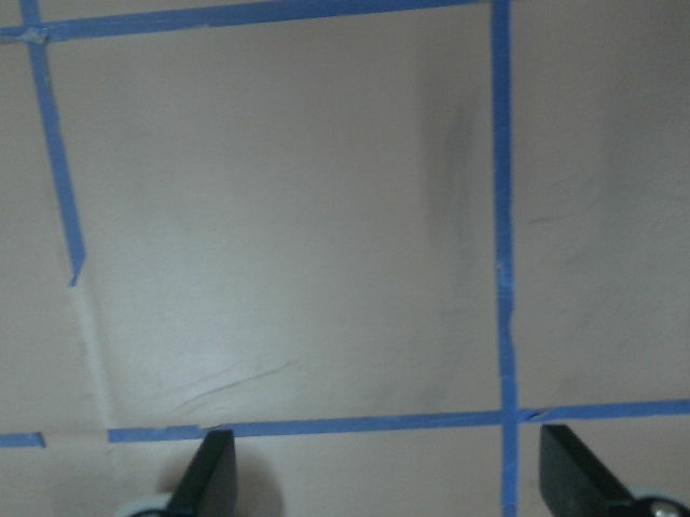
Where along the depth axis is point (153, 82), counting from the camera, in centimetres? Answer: 26.5 cm
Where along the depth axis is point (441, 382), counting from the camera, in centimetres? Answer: 29.7 cm
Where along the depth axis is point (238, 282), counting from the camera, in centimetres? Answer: 28.8 cm
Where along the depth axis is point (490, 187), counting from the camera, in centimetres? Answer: 27.0 cm
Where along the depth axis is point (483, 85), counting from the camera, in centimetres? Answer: 25.9 cm
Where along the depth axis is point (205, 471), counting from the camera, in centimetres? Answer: 12.1 cm
